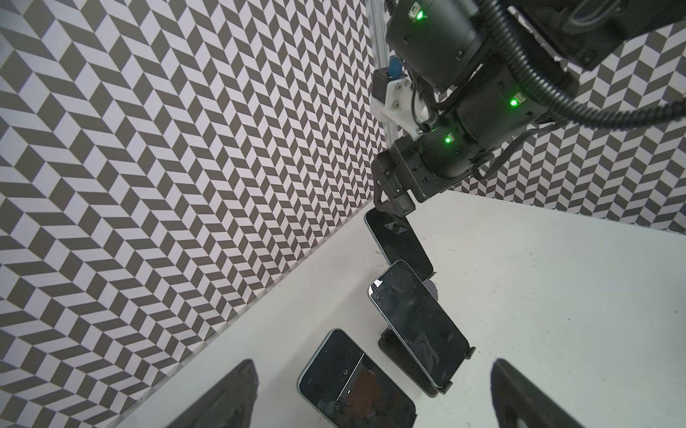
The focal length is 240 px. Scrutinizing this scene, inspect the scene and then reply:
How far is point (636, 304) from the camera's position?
370 mm

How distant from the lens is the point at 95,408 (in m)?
0.39

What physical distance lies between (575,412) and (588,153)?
19.01 inches

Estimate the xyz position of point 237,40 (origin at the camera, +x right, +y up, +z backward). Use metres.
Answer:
(-0.232, 0.321, -0.424)

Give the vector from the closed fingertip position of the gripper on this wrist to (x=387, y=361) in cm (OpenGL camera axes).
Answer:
(3.2, -14.1, -29.2)

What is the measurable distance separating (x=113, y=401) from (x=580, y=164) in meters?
1.00

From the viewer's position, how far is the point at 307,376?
0.792 feet

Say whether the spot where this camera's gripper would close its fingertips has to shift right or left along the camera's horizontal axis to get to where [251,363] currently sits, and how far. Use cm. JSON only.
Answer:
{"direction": "left", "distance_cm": 4.2}

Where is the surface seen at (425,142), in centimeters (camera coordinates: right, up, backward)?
(5.8, 8.4, -23.8)

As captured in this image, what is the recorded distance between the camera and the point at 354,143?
0.70 m

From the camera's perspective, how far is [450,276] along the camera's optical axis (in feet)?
1.58

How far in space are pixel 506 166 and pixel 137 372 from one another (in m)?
0.90

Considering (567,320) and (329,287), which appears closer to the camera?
(567,320)

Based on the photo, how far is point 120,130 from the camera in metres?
0.34

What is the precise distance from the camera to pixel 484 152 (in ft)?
0.69

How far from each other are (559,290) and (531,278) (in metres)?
0.04

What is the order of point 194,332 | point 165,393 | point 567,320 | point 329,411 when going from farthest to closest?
point 194,332
point 165,393
point 567,320
point 329,411

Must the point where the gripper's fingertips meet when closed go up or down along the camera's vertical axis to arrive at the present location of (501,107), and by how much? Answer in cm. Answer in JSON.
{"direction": "up", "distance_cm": 13.5}

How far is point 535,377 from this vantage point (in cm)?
32.9

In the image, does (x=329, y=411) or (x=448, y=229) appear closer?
(x=329, y=411)

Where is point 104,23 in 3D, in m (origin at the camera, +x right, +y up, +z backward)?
(-0.339, 0.252, -0.311)

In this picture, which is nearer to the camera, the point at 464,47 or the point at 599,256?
the point at 464,47

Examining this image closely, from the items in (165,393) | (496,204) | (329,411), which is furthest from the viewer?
(496,204)

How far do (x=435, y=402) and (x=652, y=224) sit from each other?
23.14 inches

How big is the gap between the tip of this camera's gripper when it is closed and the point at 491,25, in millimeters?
187

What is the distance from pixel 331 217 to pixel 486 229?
0.40 metres

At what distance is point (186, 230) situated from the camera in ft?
1.43
